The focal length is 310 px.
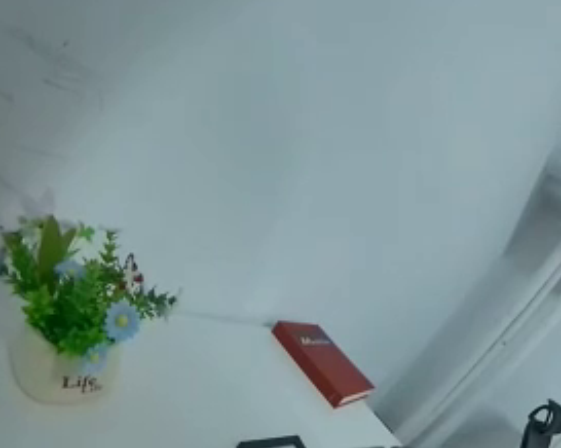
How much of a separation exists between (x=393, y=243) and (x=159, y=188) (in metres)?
0.666

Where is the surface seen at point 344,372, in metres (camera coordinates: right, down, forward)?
(0.139, 0.353, 0.673)

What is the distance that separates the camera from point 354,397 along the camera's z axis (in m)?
0.608

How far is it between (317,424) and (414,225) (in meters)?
0.663

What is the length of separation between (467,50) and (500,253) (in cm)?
142.6

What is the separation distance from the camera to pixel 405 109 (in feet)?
2.143

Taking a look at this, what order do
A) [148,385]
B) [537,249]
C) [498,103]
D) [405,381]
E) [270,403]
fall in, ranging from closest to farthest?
[148,385] → [270,403] → [498,103] → [537,249] → [405,381]

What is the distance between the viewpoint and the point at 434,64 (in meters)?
0.615

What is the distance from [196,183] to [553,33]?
115.5cm

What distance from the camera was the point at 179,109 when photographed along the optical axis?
0.456 m

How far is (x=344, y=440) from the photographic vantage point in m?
0.479

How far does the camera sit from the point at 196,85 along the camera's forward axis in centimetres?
45.0

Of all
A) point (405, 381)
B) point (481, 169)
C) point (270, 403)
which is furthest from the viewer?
point (405, 381)

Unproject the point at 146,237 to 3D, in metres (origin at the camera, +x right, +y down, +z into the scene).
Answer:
(-0.216, 0.016, 0.521)

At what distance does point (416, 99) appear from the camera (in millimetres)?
650

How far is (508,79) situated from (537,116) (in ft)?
1.194

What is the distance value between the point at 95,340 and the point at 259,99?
1.297ft

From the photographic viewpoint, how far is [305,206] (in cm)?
65.7

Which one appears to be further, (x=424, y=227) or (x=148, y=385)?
(x=424, y=227)

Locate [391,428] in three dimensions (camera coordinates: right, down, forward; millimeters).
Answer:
(668, 1340, 1653)

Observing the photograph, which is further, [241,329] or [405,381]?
[405,381]

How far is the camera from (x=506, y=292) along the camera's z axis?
1.501m

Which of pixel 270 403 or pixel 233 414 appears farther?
pixel 270 403
